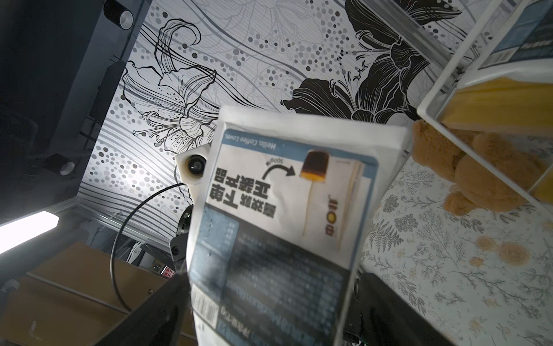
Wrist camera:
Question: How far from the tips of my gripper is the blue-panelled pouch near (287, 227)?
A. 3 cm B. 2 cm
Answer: A

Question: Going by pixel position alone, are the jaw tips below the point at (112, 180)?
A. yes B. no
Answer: A

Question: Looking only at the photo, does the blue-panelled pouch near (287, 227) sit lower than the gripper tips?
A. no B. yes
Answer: A

